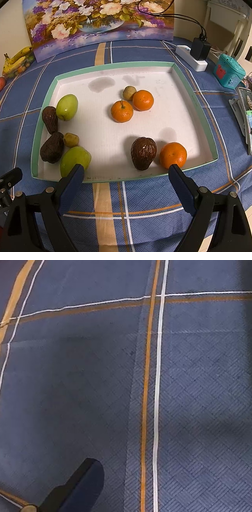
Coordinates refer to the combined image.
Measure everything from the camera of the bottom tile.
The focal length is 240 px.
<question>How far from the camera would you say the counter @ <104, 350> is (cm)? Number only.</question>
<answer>21.7</answer>
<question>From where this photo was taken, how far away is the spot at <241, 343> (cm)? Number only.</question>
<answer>17.1</answer>
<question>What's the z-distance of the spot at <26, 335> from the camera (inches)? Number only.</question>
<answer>10.7</answer>
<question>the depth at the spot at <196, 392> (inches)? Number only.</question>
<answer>6.8</answer>
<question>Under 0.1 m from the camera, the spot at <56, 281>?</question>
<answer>nope</answer>
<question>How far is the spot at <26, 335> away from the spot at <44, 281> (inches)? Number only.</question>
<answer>3.4</answer>
